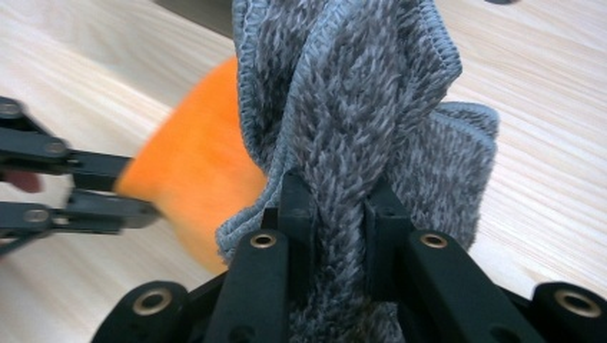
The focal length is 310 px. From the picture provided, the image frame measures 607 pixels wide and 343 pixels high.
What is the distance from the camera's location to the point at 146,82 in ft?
0.888

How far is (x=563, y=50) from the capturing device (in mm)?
274

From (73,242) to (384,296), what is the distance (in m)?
0.223

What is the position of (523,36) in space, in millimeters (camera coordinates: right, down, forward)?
(202, -124, 283)

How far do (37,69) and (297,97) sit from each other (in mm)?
322

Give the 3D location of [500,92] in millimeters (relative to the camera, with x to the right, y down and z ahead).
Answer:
(164, -66, 257)

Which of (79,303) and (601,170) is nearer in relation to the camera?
(79,303)

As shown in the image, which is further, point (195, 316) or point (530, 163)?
point (530, 163)

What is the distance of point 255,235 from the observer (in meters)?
0.071

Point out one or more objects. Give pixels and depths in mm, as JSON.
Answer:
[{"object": "bunched grey cloth", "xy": [358, 92], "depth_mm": 76}]

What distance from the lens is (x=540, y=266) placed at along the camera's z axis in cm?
19.7

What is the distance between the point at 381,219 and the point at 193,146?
3.23 inches

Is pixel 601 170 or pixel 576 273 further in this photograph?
pixel 601 170

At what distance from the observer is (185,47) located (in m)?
0.287

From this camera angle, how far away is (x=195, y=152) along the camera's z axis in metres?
0.120

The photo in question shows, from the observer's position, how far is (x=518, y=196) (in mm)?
217

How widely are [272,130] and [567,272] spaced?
0.217 meters

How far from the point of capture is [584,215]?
0.691 feet
